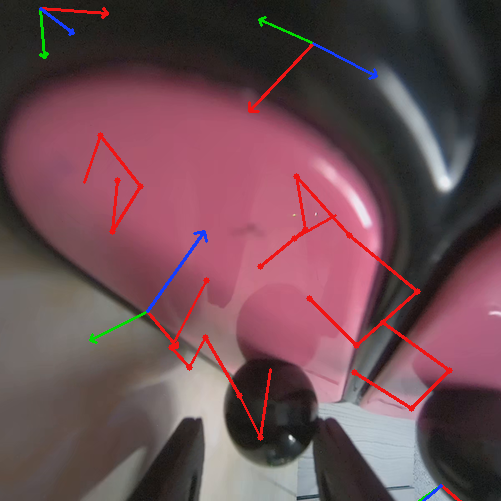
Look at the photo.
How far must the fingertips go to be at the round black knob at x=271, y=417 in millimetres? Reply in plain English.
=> The Euclidean distance from the gripper fingertips to the round black knob at x=271, y=417 is 19mm.
